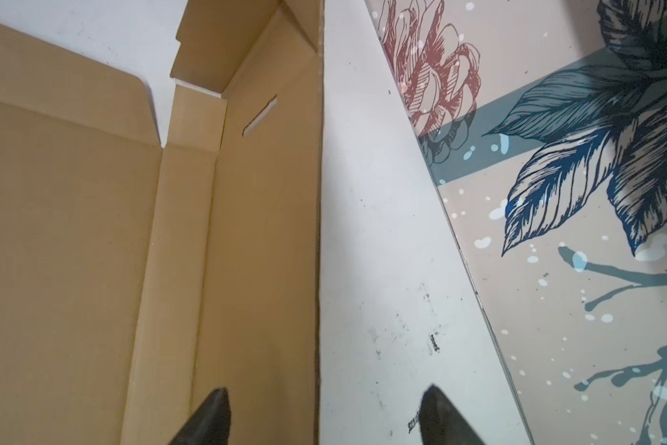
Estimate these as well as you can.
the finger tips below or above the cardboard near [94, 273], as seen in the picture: below
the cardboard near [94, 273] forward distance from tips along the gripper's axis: 0.130 m
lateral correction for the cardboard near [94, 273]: left
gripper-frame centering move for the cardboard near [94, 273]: left by 0.171 m, then down by 0.051 m
